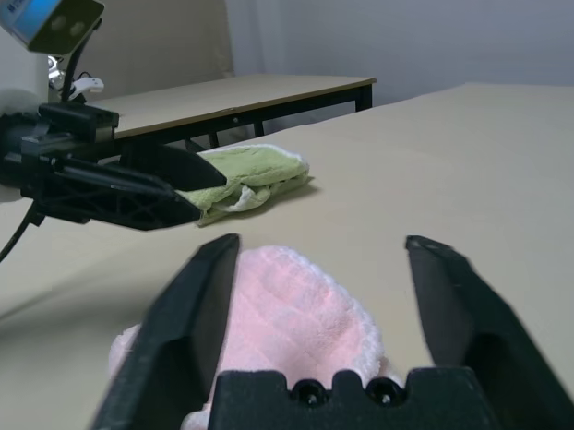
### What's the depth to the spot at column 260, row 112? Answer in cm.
Roughly 121.8 cm.

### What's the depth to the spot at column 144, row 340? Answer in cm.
Roughly 7.8 cm.

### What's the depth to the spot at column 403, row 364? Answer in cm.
Roughly 21.2 cm.

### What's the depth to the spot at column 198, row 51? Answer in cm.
Roughly 235.3 cm.

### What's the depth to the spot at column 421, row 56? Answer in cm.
Roughly 142.7 cm.

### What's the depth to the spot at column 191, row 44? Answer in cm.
Roughly 231.7 cm.

